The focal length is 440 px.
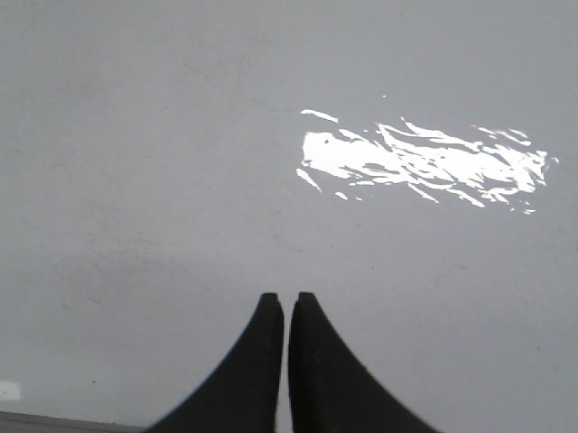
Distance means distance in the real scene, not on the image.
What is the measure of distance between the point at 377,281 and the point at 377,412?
5.58 inches

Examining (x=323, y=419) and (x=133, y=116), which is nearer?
(x=323, y=419)

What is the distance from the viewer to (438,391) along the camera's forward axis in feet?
0.63

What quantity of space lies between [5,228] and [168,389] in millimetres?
103

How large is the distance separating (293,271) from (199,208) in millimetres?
54

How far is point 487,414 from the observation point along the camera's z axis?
0.19 m

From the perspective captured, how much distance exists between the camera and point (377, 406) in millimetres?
68

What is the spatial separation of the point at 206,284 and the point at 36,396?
7.9cm

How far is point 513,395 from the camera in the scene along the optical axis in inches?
7.55

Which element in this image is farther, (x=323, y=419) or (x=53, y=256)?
(x=53, y=256)

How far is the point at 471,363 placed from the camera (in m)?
0.20

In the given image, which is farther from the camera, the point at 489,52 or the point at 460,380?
the point at 489,52

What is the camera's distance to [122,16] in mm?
241

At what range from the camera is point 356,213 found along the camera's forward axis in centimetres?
21.5

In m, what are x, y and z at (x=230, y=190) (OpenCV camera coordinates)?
(-0.028, -0.004, 0.215)

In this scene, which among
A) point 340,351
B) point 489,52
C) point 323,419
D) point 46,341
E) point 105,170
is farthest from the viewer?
point 489,52

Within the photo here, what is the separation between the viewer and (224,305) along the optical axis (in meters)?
0.20

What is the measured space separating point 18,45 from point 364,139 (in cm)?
18.4

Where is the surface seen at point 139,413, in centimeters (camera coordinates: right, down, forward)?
(-6.1, 8.7, 18.2)

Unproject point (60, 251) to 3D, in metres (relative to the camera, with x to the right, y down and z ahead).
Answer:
(-0.102, 0.024, 0.200)

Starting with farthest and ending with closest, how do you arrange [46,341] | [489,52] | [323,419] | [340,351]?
[489,52]
[46,341]
[340,351]
[323,419]

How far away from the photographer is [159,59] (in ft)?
0.77

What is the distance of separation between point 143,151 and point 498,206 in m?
0.18
